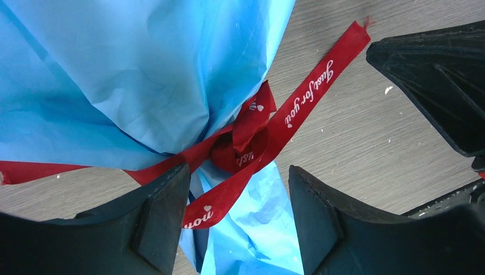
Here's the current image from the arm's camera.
What forward advance puts the fingertips level with the red ribbon at (x=245, y=146)?
Answer:
0.010 m
left/right distance from the fingertips to the red ribbon at (x=245, y=146)
Answer:
0.005 m to the right
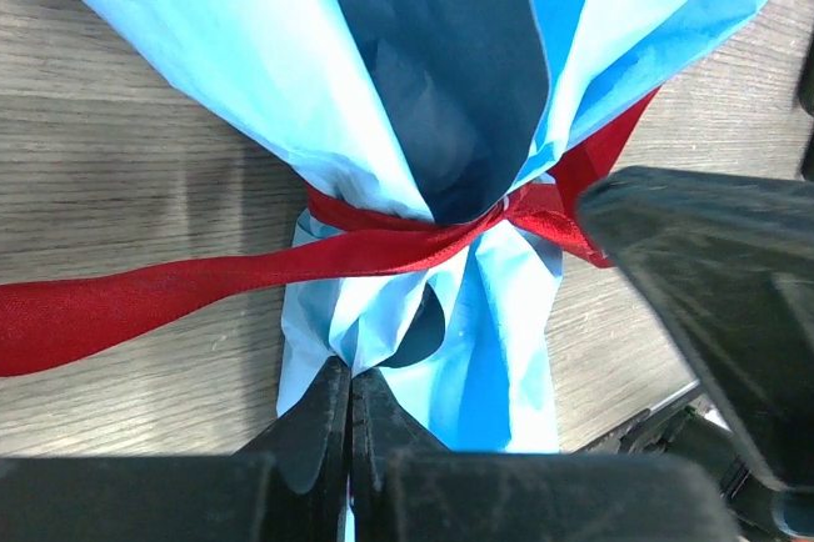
left/right distance from the fingertips to the red ribbon at (x=13, y=330)
Answer:
0.069 m to the left
